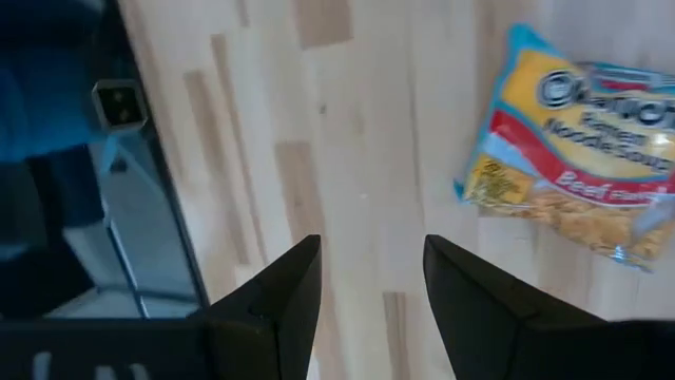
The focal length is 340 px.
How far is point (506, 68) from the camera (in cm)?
21.7
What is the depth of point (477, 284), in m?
0.071
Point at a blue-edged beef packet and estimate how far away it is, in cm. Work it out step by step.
Position in the image: (575, 158)
Opposite edges: (555, 229), (614, 65)
Size in the image = sqrt((614 - 555)**2 + (229 - 65)**2) = 174 px
Actual size ~ 10.5 cm
Depth = focal length * actual size / size in the image = 340 * 10.5 / 174 = 20.5 cm
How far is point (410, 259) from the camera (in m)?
0.305
